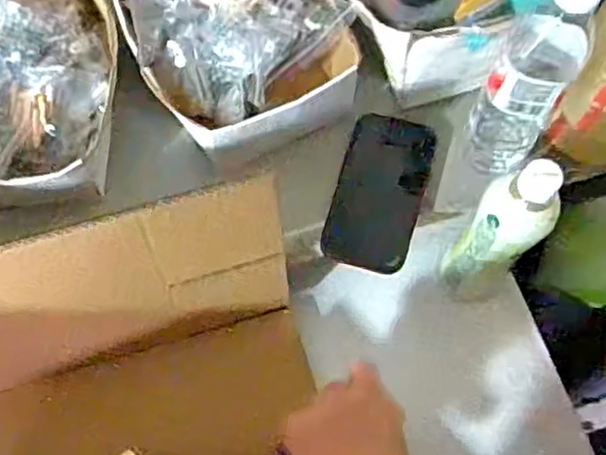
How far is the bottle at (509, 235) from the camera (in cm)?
60.0
